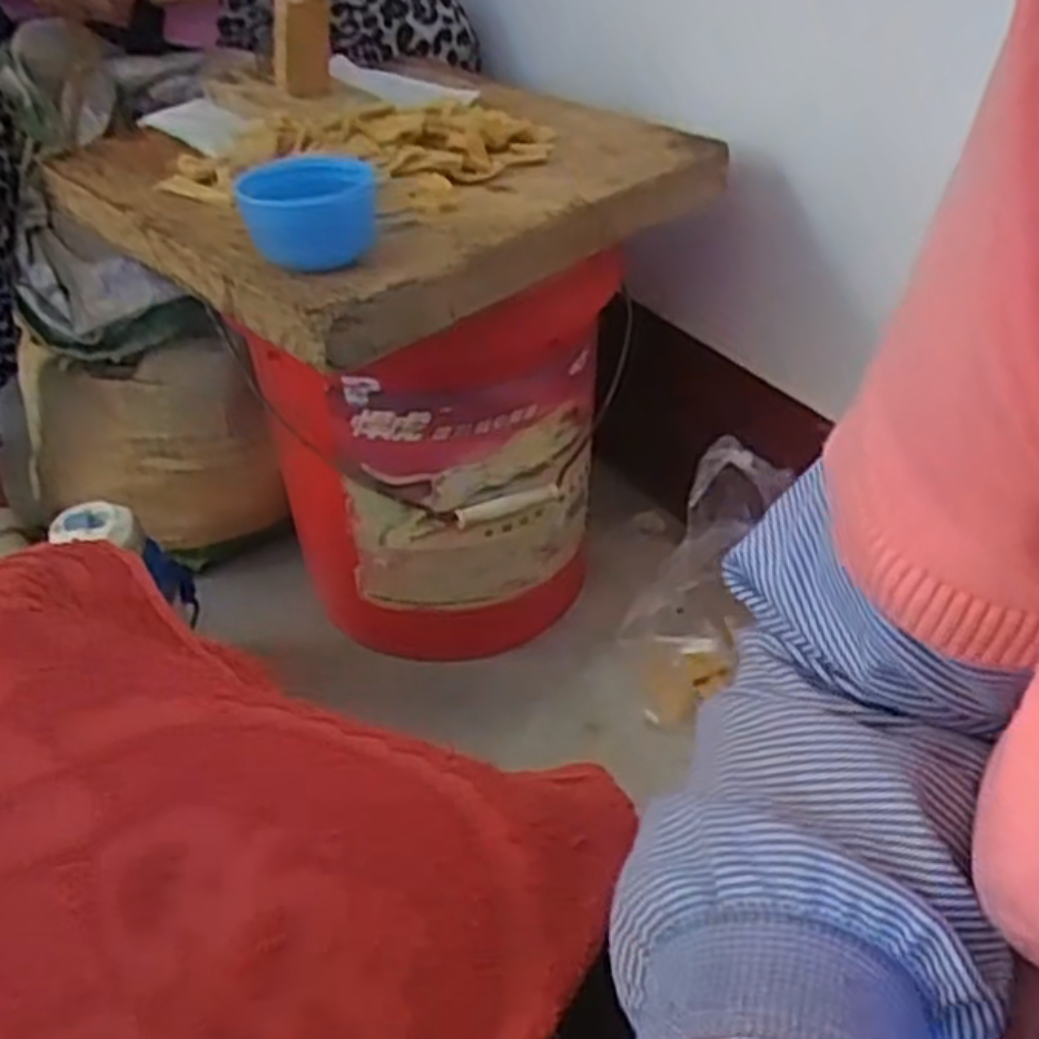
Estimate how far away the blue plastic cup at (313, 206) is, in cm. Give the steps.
Endpoints: (235, 202), (376, 202)
Real span ≈ 8.4 cm
Span in pixels = 376 − 235 = 141 px
Focal length ≈ 1080 px
Distance from the camera = focal length × real span ÷ span in pixels = 1080 × 8.4 ÷ 141 = 64.3 cm
